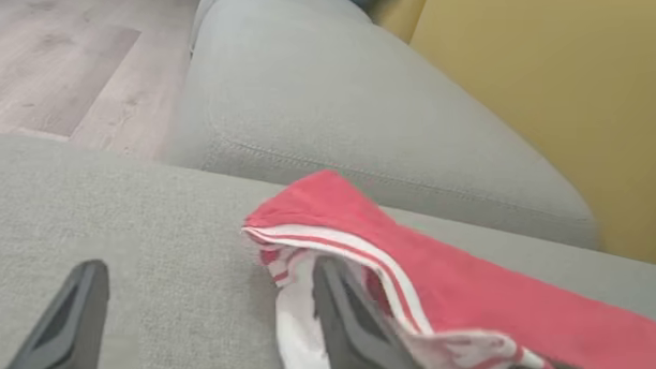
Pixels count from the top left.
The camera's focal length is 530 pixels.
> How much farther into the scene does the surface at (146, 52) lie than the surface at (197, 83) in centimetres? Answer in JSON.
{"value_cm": 114.9}
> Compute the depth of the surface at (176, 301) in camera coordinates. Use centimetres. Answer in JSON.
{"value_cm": 27.3}
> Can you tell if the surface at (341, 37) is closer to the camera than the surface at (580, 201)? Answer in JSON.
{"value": false}
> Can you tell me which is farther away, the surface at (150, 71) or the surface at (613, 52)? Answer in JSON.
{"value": "surface at (150, 71)"}
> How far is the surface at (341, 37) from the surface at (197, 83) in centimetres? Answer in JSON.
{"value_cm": 45.3}
